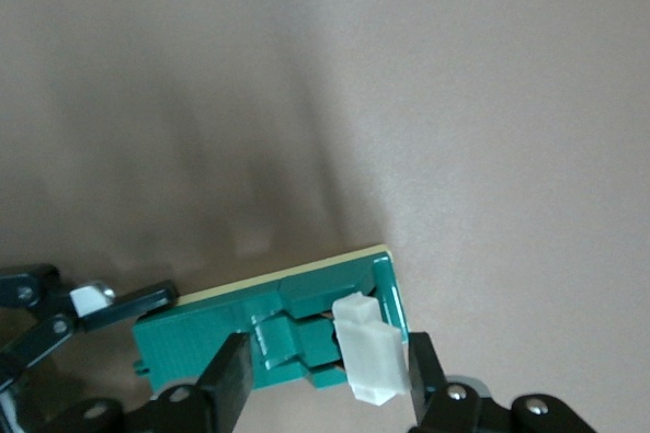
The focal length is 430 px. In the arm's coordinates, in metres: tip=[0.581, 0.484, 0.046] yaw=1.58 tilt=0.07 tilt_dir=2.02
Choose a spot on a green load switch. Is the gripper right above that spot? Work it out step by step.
Green load switch: pixel (283, 308)
Going straight down, the gripper lands at: (325, 352)
Offset right in the image: about -0.018 m
Offset up in the image: about 0.013 m
Image right, in the arm's axes = (cos(yaw), sin(yaw)) = (cos(1.58), sin(1.58)) = (-0.009, 1.000)
Image up, in the arm's axes = (-sin(yaw), cos(yaw)) = (-1.000, -0.009)
Move = offset right * image right + offset up * image up = -0.018 * (-0.009, 1.000) + 0.013 * (-1.000, -0.009) = (-0.013, -0.018) m
New position = tip + move = (0.581, 0.484) + (-0.013, -0.018) = (0.568, 0.466) m
Length of the move = sqrt((-0.013)^2 + (-0.018)^2) = 0.022 m
Lined up (within 0.02 m)? 0.022 >= 0.02, so no
